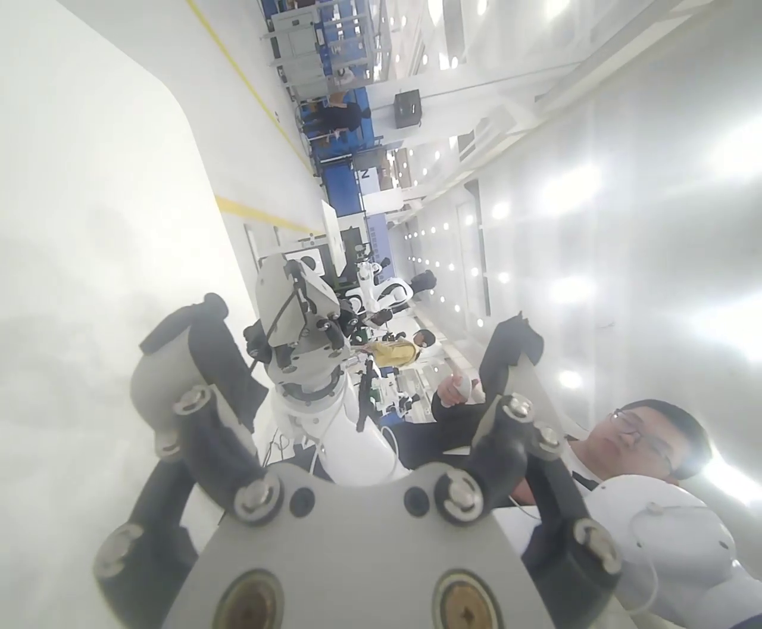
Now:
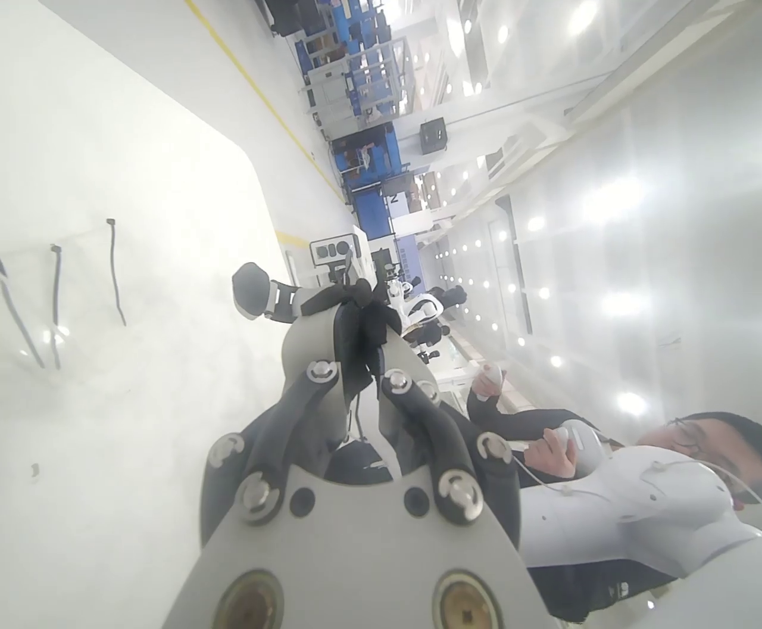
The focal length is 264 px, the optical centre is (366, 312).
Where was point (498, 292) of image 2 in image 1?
[462, 275]
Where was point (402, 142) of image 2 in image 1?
[376, 112]
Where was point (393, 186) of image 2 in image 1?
[365, 160]
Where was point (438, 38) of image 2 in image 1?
[416, 1]
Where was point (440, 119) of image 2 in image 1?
[415, 91]
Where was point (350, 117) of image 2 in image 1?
[320, 76]
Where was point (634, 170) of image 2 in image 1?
[592, 164]
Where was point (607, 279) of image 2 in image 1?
[560, 268]
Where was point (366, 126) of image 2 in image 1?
[337, 89]
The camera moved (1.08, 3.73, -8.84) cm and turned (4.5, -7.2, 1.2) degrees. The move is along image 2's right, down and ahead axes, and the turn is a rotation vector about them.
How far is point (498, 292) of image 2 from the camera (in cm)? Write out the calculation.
Same point in image 1: (462, 275)
Lens distortion: small
Corrected for the turn = (462, 275) rotated by (-4.5, 7.2, -1.2) degrees = (500, 292)
Shift in x = 500 - 498 = 2 px, too small to triangulate
Estimated depth ≈ 624.3 cm
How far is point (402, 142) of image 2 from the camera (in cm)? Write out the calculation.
Same point in image 1: (376, 112)
Lens distortion: small
Corrected for the turn = (376, 112) rotated by (-4.5, 7.2, -1.2) degrees = (404, 140)
Shift in x = 404 - 402 = 2 px, too small to triangulate
Estimated depth ≈ 483.0 cm
